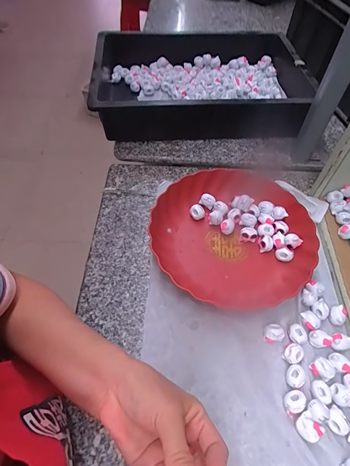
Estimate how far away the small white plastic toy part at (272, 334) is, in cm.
37.1
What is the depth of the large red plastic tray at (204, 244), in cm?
45.0
